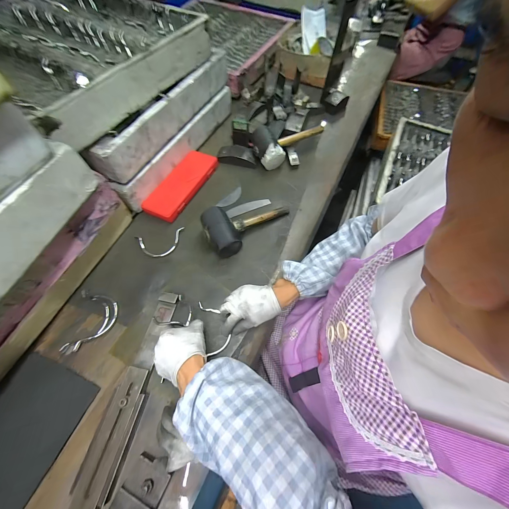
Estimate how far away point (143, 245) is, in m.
0.547
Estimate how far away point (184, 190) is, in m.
0.619
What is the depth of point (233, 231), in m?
0.530
